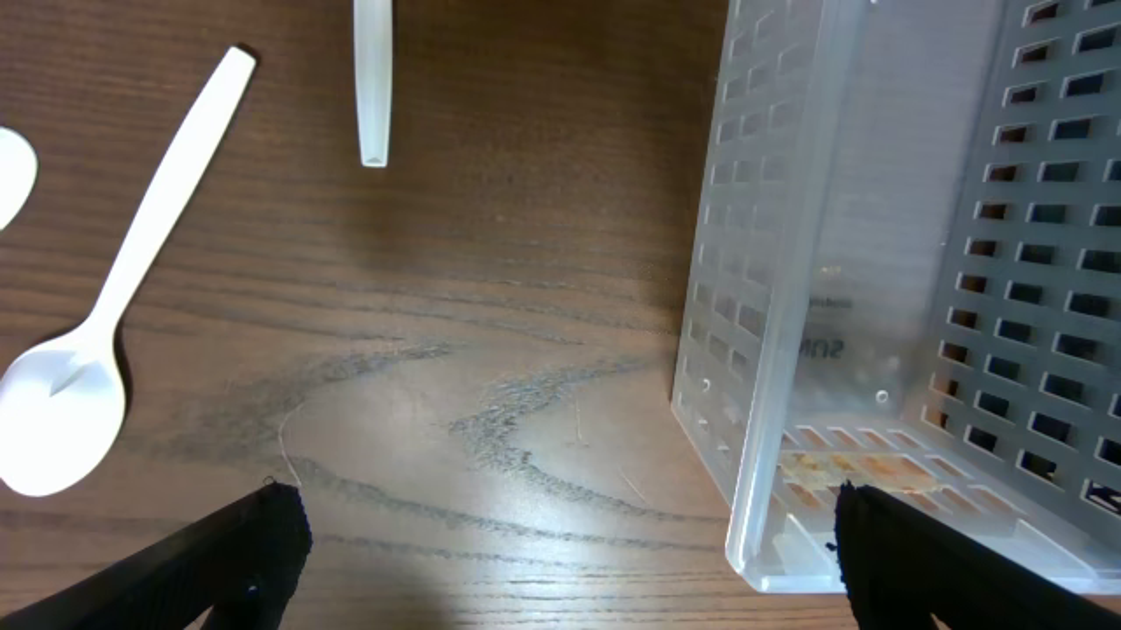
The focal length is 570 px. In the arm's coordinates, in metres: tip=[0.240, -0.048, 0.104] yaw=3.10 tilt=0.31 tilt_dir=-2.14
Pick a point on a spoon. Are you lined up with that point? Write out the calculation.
Spoon: at (60, 384)
Spot straight below the gripper: (511, 348)
Gap right in the picture ≈ -0.147 m
Gap up in the picture ≈ -0.007 m
Picture right, in the arm's axes = (cos(yaw), sin(yaw)) = (cos(3.10), sin(3.10)) = (-0.999, 0.042)
Picture up, in the arm's axes = (-sin(yaw), cos(yaw)) = (-0.042, -0.999)
Move = gap right × picture right + gap up × picture up = -0.147 × (-0.999, 0.042) + (-0.007) × (-0.042, -0.999) = (0.147, 0.001) m
Goal = tip + move = (0.240, -0.048) + (0.147, 0.001) = (0.387, -0.047) m
Length of the move = √(0.147² + 0.001²) = 0.147 m
Lined up (within 0.02 m)? 0.147 ≥ 0.02, so no
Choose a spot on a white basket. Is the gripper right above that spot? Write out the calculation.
White basket: at (901, 352)
Spot straight below the gripper: (511, 348)
Gap right in the picture ≈ 0.157 m
Gap up in the picture ≈ -0.004 m
Picture right, in the arm's axes = (cos(yaw), sin(yaw)) = (cos(3.10), sin(3.10)) = (-0.999, 0.042)
Picture up, in the arm's axes = (-sin(yaw), cos(yaw)) = (-0.042, -0.999)
Move = gap right × picture right + gap up × picture up = 0.157 × (-0.999, 0.042) + (-0.004) × (-0.042, -0.999) = (-0.157, 0.011) m
Goal = tip + move = (0.240, -0.048) + (-0.157, 0.011) = (0.083, -0.037) m
Length of the move = √((-0.157)² + 0.011²) = 0.157 m
Lined up (within 0.02 m)? 0.157 ≥ 0.02, so no
